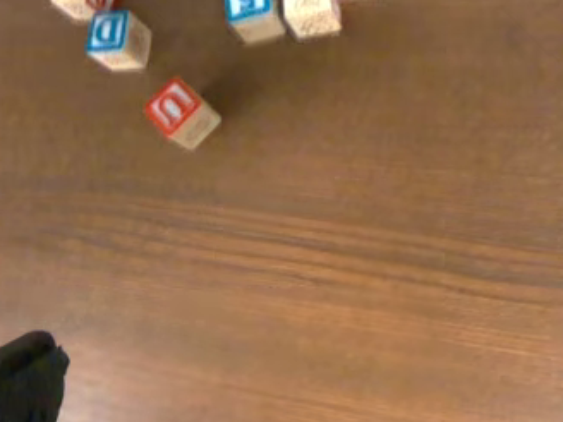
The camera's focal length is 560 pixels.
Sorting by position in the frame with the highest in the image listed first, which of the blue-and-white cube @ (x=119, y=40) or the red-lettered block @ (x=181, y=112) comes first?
the blue-and-white cube
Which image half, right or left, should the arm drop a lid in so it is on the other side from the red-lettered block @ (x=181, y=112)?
right
